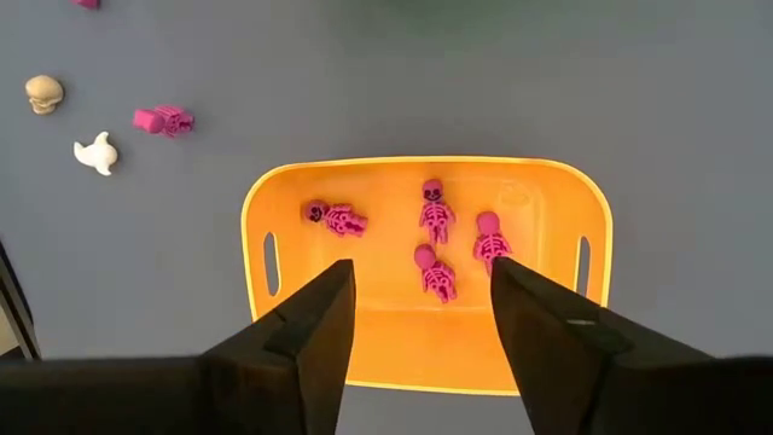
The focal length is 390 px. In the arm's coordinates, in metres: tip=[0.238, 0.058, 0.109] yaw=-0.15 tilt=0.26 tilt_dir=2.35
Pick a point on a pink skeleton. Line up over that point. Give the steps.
Pink skeleton: pixel (439, 216)
Where the gripper would land: (443, 214)
Error right in the picture ≈ -0.002 m
Error up in the picture ≈ -0.001 m
Picture right, in the arm's axes = (cos(yaw), sin(yaw)) = (cos(-0.15), sin(-0.15)) = (0.989, -0.149)
Picture up, in the arm's axes = (-sin(yaw), cos(yaw)) = (0.149, 0.989)
Move = error right × picture right + error up × picture up = -0.002 × (0.989, -0.149) + (-0.001) × (0.149, 0.989) = (-0.002, -0.001) m
Target = tip + move = (0.238, 0.058) + (-0.002, -0.001) = (0.236, 0.057) m
Length of the move = √((-0.002)² + (-0.001)²) = 0.002 m
Lined up already (within 0.02 m)? 0.002 < 0.02, so yes
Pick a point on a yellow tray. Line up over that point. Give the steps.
Yellow tray: pixel (428, 348)
Where the gripper would land: (443, 214)
Error right in the picture ≈ -0.004 m
Error up in the picture ≈ -0.067 m
Picture right, in the arm's axes = (cos(yaw), sin(yaw)) = (cos(-0.15), sin(-0.15)) = (0.989, -0.149)
Picture up, in the arm's axes = (-sin(yaw), cos(yaw)) = (0.149, 0.989)
Move = error right × picture right + error up × picture up = -0.004 × (0.989, -0.149) + (-0.067) × (0.149, 0.989) = (-0.014, -0.066) m
Target = tip + move = (0.238, 0.058) + (-0.014, -0.066) = (0.224, -0.008) m
Length of the move = √((-0.014)² + (-0.066)²) = 0.067 m
Lined up already (within 0.02 m)? 0.067 ≥ 0.02, so no
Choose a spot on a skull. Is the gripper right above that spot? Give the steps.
Skull: pixel (44, 88)
Where the gripper would land: (443, 214)
Error right in the picture ≈ -0.234 m
Error up in the picture ≈ 0.067 m
Picture right, in the arm's axes = (cos(yaw), sin(yaw)) = (cos(-0.15), sin(-0.15)) = (0.989, -0.149)
Picture up, in the arm's axes = (-sin(yaw), cos(yaw)) = (0.149, 0.989)
Move = error right × picture right + error up × picture up = -0.234 × (0.989, -0.149) + 0.067 × (0.149, 0.989) = (-0.221, 0.101) m
Target = tip + move = (0.238, 0.058) + (-0.221, 0.101) = (0.017, 0.159) m
Length of the move = √((-0.221)² + 0.101²) = 0.243 m
Lined up (within 0.02 m)? 0.243 ≥ 0.02, so no
